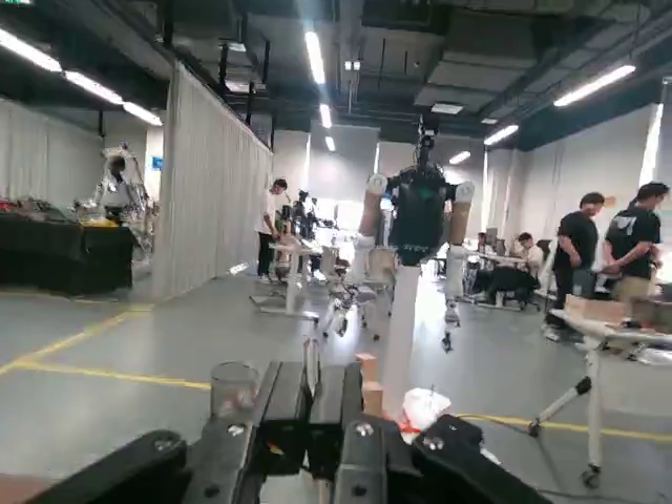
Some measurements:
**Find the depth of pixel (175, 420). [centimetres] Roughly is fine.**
209 centimetres

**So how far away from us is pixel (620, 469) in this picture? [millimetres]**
2086 millimetres

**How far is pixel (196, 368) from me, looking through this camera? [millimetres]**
2800 millimetres

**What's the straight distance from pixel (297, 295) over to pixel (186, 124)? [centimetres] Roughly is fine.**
252 centimetres

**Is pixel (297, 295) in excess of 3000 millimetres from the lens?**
yep

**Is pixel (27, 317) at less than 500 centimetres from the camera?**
yep

